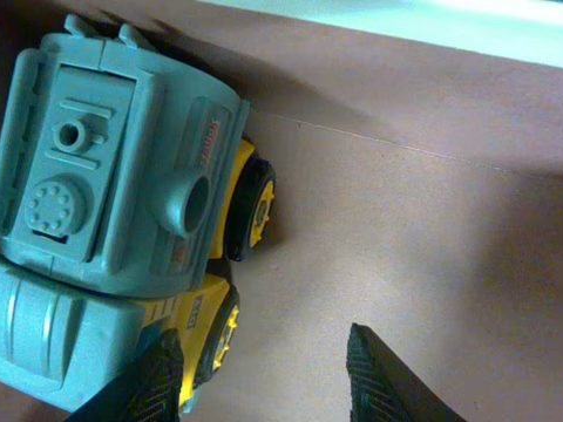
Between the spot at (453, 156) and the spot at (235, 189), what's closest to the camera?
the spot at (235, 189)
Farther one, the spot at (371, 127) or the grey-and-yellow toy truck @ (117, 223)?
the spot at (371, 127)
Do you think the spot at (113, 206) or the spot at (474, 295) is closer to the camera?
the spot at (113, 206)
